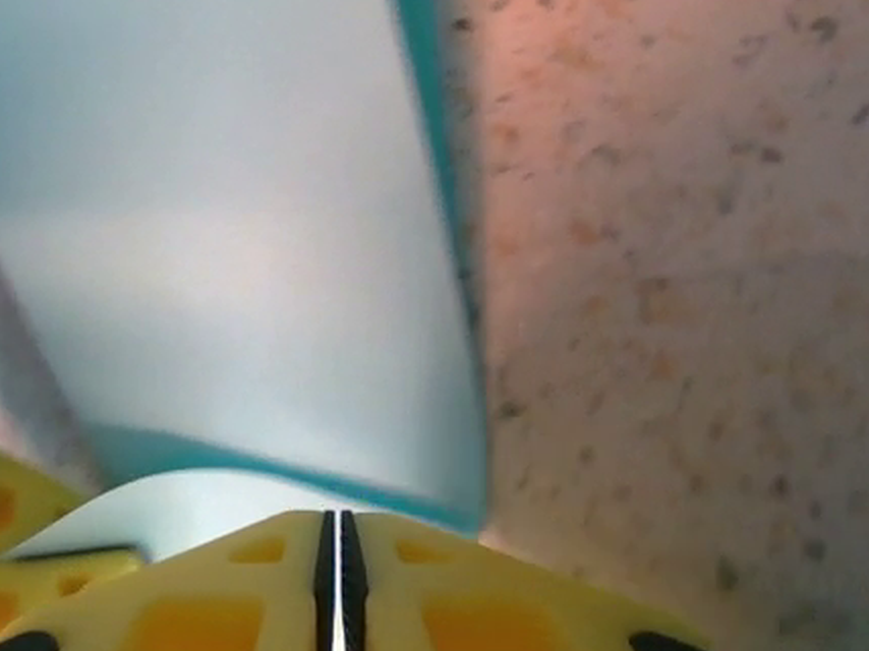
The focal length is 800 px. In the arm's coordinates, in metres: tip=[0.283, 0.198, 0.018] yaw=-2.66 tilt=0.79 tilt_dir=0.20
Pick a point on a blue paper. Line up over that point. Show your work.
Blue paper: pixel (290, 338)
Going straight down, the gripper lands at: (415, 500)
Gap right in the picture ≈ -0.021 m
Gap up in the picture ≈ 0.018 m
Picture right, in the arm's axes = (cos(yaw), sin(yaw)) = (cos(-2.66), sin(-2.66)) = (-0.886, -0.463)
Picture up, in the arm's axes = (-sin(yaw), cos(yaw)) = (0.463, -0.886)
Move = gap right * picture right + gap up * picture up = -0.021 * (-0.886, -0.463) + 0.018 * (0.463, -0.886) = (0.027, -0.006) m
Goal = tip + move = (0.283, 0.198) + (0.027, -0.006) = (0.310, 0.192) m
Length of the move = sqrt(0.027^2 + (-0.006)^2) = 0.028 m
Lined up to begin with (within 0.02 m)? 0.028 >= 0.02, so no
